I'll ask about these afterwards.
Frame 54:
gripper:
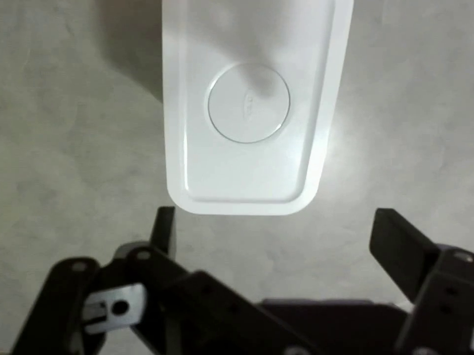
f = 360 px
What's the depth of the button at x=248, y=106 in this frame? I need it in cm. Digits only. 22.6
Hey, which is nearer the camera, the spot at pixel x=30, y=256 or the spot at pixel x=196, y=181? spot at pixel x=196, y=181
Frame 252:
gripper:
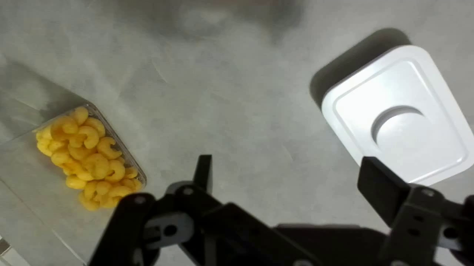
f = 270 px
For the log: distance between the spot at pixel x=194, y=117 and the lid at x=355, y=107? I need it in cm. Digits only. 19.6
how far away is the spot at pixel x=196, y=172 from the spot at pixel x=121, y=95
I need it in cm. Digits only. 26.3
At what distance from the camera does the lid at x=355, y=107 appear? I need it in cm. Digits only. 31.1
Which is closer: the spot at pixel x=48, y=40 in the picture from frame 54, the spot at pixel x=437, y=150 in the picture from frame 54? spot at pixel x=48, y=40 in the picture from frame 54
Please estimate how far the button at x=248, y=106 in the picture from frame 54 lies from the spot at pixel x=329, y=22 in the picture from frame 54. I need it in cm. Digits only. 6.5
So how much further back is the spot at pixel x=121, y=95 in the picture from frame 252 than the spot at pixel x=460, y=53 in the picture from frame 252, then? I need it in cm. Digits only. 7.9
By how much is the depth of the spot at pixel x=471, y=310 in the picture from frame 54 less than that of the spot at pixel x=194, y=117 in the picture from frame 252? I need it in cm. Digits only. 26.1
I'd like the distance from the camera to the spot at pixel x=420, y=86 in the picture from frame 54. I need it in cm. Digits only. 39.9
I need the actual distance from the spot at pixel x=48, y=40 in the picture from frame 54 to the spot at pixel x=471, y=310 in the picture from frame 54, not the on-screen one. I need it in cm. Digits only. 39.0
